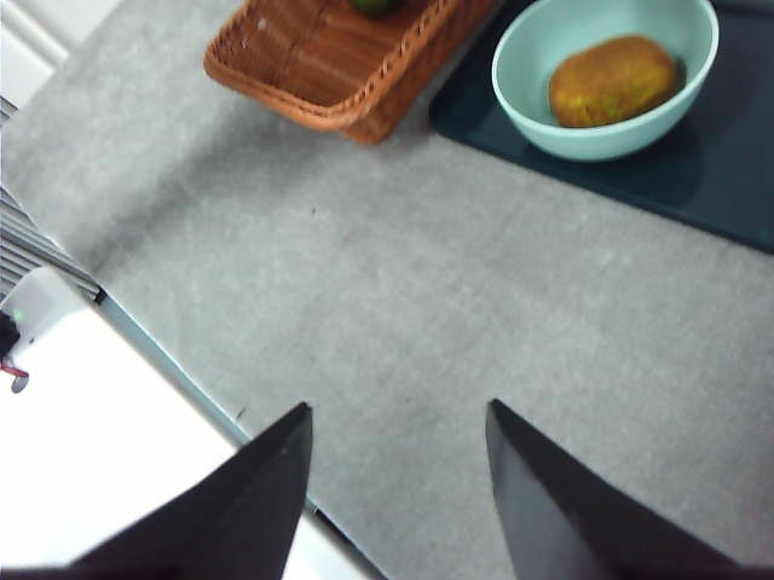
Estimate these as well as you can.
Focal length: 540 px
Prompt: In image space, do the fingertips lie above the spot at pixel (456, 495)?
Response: yes

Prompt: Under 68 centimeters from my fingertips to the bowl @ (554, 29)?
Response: yes

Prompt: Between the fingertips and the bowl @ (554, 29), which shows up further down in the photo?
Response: the fingertips

